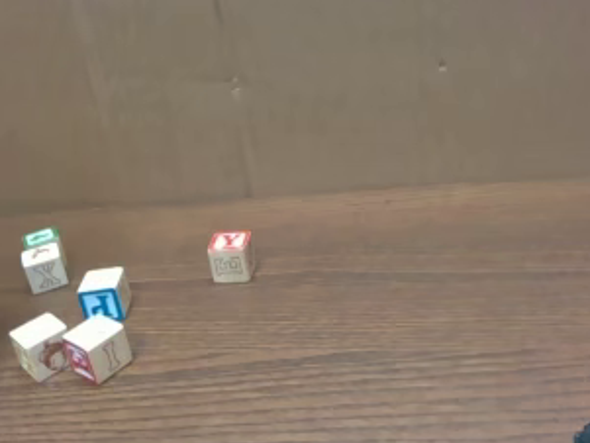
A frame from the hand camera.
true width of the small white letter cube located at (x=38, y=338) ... 0.032 meters
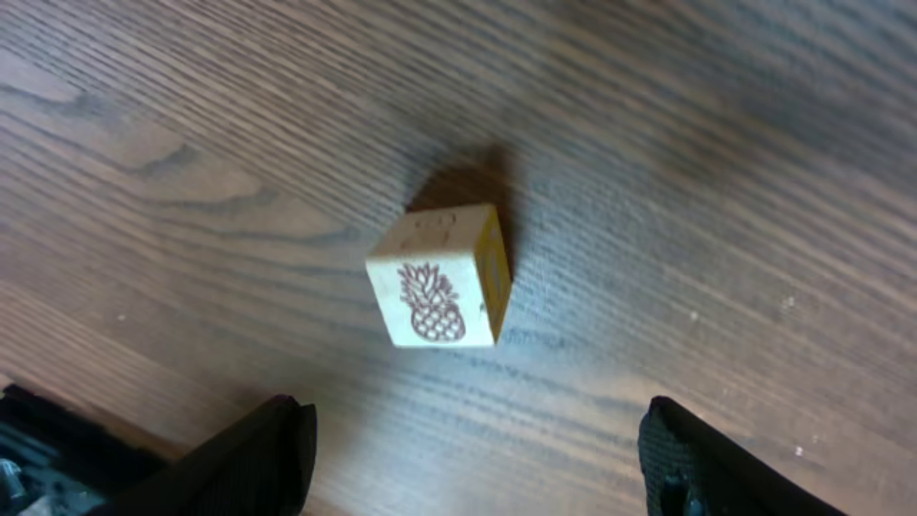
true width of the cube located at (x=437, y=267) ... 0.040 meters
